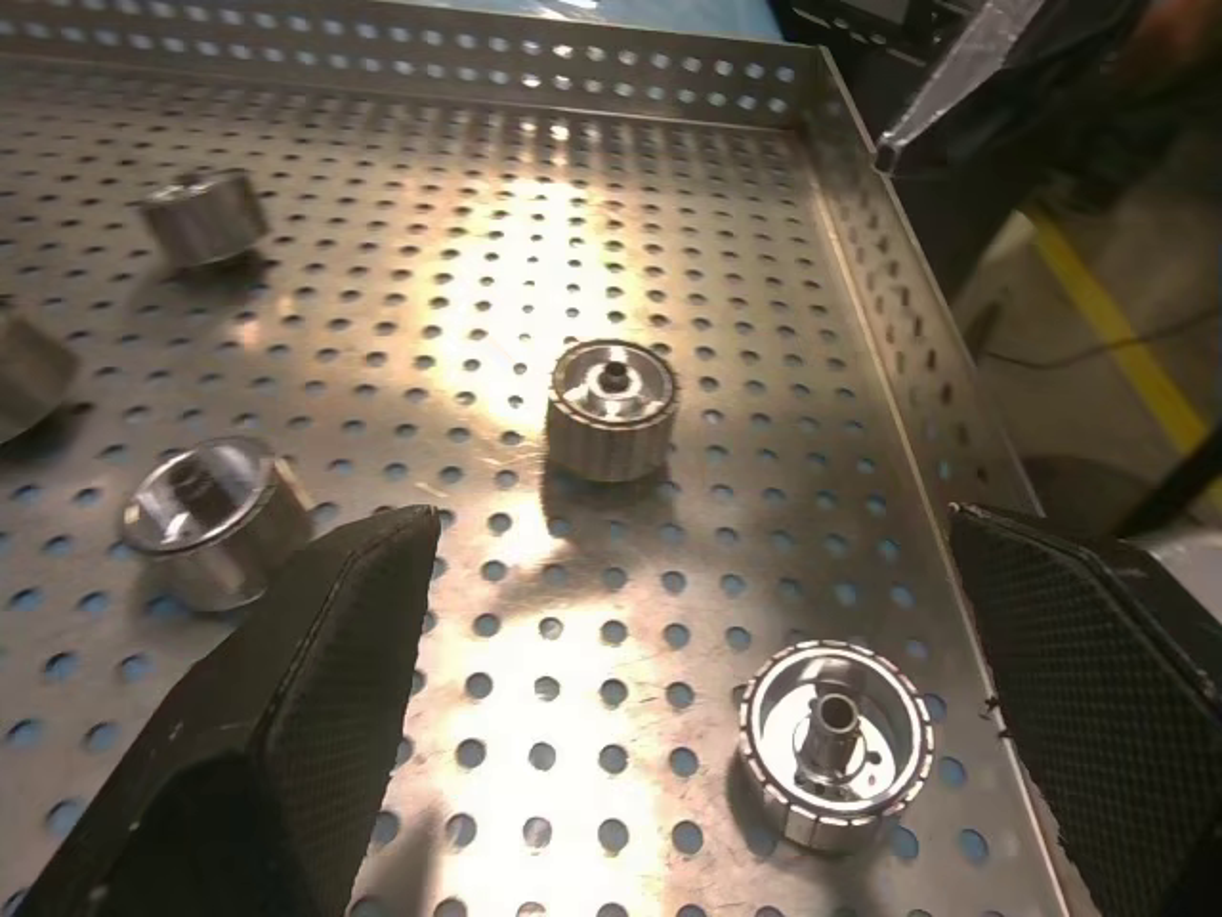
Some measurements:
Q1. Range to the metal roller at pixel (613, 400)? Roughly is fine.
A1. 8in

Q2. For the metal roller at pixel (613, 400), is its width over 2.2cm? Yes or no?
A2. yes

